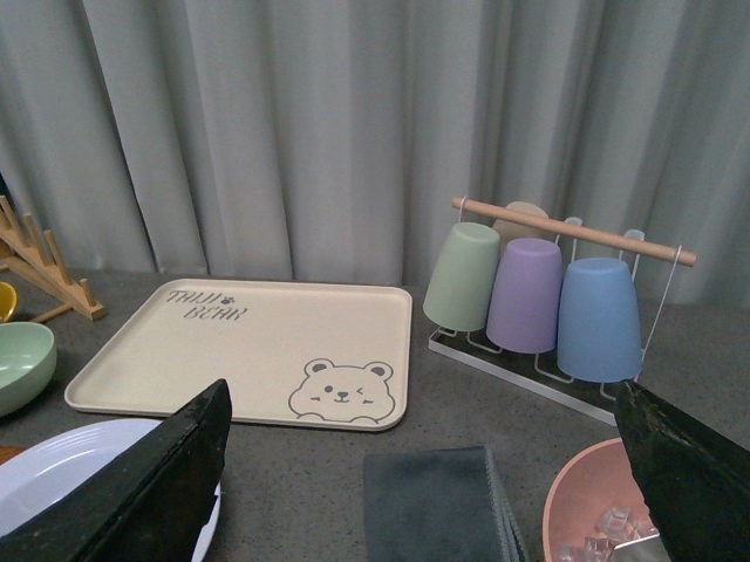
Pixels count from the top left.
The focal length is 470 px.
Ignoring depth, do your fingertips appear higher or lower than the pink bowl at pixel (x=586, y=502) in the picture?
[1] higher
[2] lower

[1]

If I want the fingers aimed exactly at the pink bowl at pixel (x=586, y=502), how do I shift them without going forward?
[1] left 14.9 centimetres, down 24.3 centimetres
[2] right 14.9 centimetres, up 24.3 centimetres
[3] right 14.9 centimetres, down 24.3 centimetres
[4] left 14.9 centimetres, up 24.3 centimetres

[3]

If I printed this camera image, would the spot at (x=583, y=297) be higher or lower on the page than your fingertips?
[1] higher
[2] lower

[1]

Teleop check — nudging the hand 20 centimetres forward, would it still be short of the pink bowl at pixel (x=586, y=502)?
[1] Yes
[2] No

[2]

